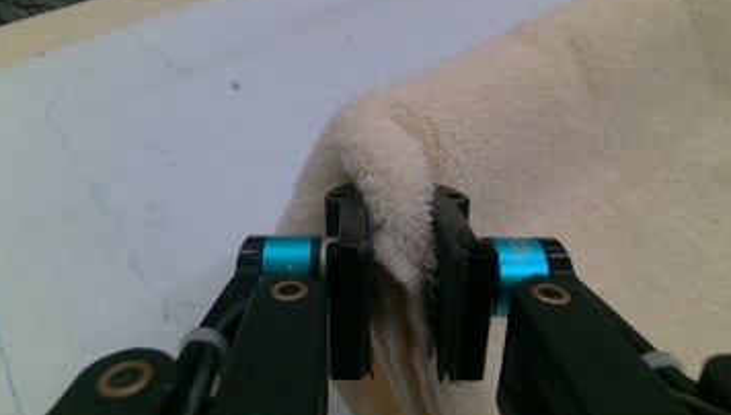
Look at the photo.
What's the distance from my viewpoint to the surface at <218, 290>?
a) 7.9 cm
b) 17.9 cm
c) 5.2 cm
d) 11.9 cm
b
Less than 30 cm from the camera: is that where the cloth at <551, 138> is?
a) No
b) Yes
b
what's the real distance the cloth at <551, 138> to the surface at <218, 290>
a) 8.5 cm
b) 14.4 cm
b
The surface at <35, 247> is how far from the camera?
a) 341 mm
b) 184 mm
b
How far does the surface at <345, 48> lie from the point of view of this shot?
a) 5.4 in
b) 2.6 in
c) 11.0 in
c
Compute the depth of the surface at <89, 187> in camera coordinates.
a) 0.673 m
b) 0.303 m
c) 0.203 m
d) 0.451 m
c
